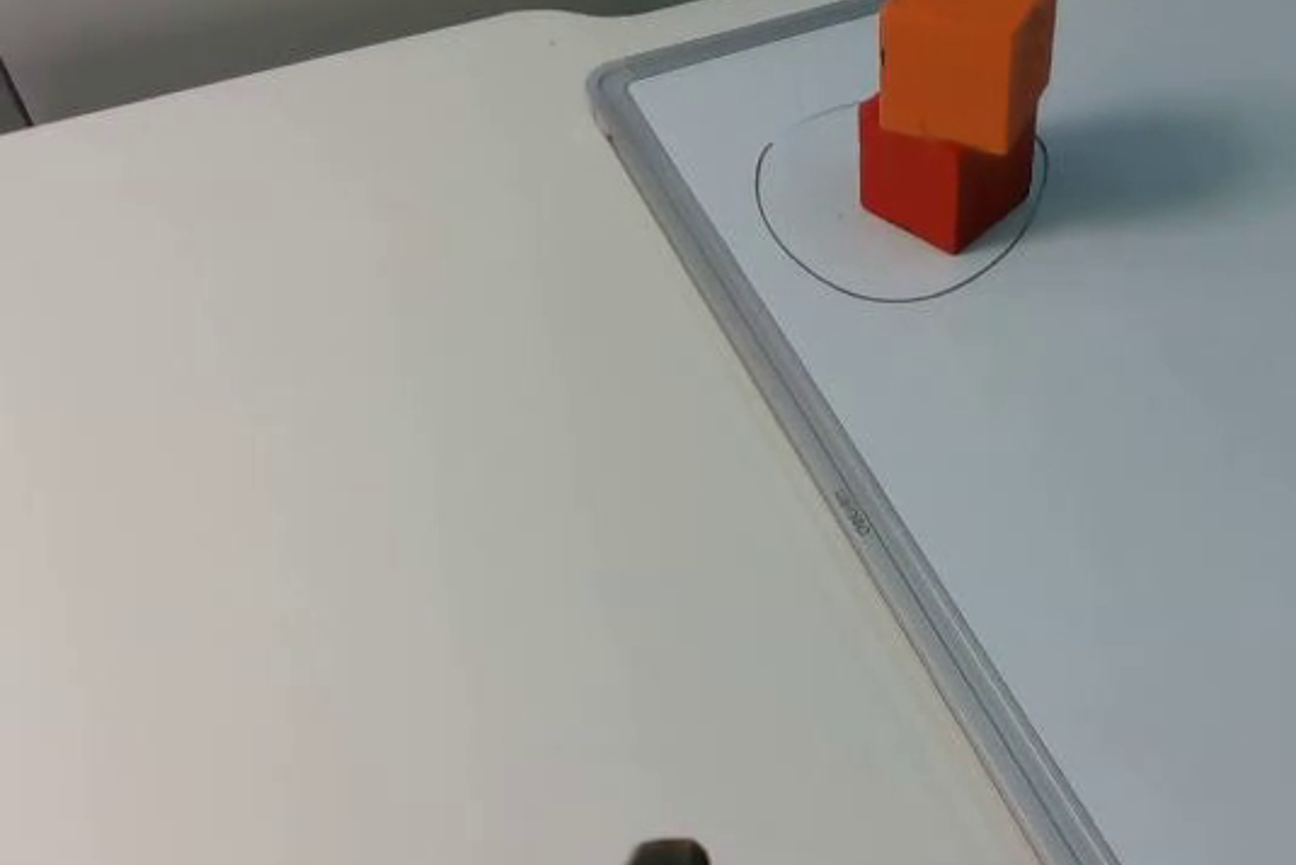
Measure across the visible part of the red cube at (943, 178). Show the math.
True size ≈ 6.7 cm
Edge pixels: (860, 166), (1025, 191)
Apparent size = √((1025 − 860)² + (191 − 166)²) = 167 px
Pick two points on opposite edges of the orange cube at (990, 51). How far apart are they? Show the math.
True size ≈ 6.1 cm
Edge pixels: (884, 36), (1049, 60)
Apparent size = √((1049 − 884)² + (60 − 36)²) = 167 px
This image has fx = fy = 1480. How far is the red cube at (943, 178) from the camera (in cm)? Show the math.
Depth = focal length × true size ÷ apparent size = 1480 × 6.7 ÷ 167 = 59.4 cm
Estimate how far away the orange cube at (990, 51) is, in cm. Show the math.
Depth = focal length × true size ÷ apparent size = 1480 × 6.1 ÷ 167 = 54.1 cm
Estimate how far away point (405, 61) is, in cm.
71.0
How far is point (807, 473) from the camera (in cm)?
52.1
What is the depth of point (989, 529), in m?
0.496
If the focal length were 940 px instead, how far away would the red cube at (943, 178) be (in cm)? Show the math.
Depth = focal length × true size ÷ apparent size = 940 × 6.7 ÷ 167 = 37.7 cm
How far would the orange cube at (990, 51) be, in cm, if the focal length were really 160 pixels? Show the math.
Depth = focal length × true size ÷ apparent size = 160 × 6.1 ÷ 167 = 5.8 cm
